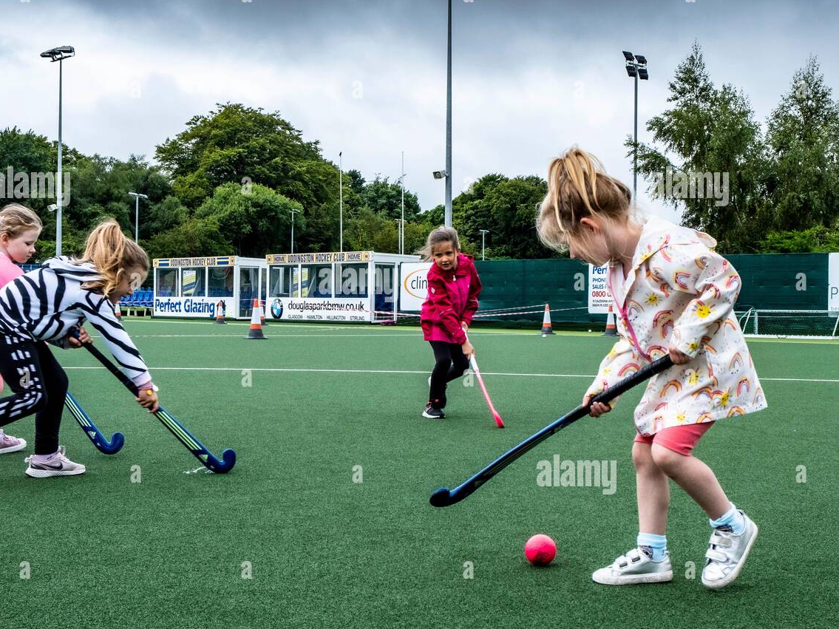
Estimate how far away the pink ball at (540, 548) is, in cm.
374.4
